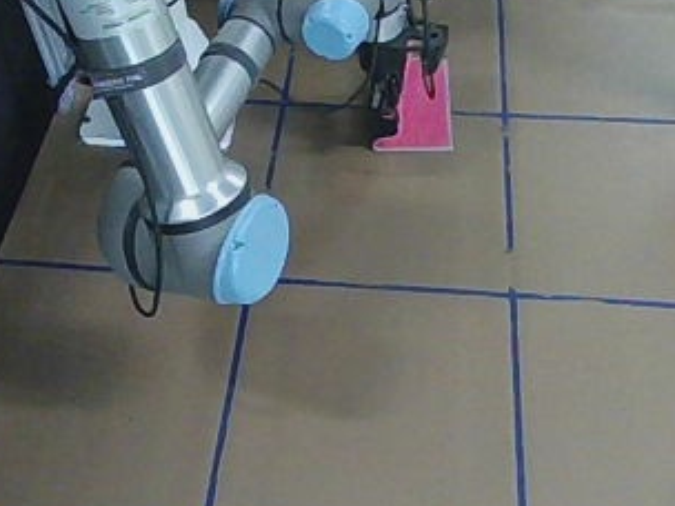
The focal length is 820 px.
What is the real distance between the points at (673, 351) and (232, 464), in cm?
64.8
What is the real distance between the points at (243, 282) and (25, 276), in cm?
58.2
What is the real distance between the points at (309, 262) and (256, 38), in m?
0.348
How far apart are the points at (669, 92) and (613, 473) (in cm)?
78.9
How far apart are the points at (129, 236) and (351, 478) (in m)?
0.427
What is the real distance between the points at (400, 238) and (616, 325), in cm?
35.4
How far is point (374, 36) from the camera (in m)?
1.172
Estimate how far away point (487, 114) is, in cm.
147.3
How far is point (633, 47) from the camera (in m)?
1.580
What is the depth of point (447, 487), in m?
1.064
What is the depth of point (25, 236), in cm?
130.2
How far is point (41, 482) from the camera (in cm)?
106.6
